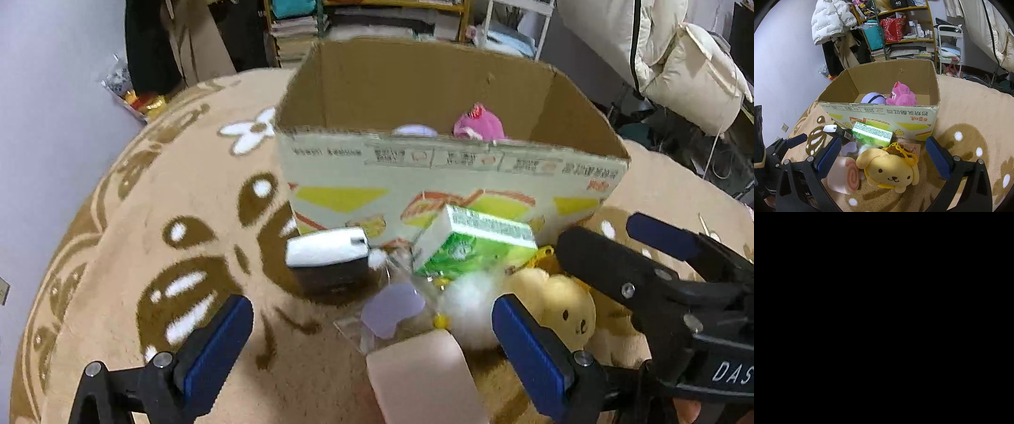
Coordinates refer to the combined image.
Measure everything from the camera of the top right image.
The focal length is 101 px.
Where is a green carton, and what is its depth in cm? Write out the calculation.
Pixel: (872, 133)
Edges: (851, 130), (891, 142)
Size in the image = √((891 − 851)² + (142 − 130)²) = 42 px
Real size ≈ 7.6 cm
Distance from the camera = focal length × real size ÷ size in the image = 101 × 7.6 ÷ 42 = 18.3 cm
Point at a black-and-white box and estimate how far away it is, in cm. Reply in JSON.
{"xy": [836, 129], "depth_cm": 20.0}
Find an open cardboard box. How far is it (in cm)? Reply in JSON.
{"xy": [884, 114], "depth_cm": 15.0}
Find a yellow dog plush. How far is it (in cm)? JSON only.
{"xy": [892, 169], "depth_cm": 13.1}
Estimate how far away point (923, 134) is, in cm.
17.0
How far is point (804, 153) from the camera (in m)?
0.251
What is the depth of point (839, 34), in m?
0.714
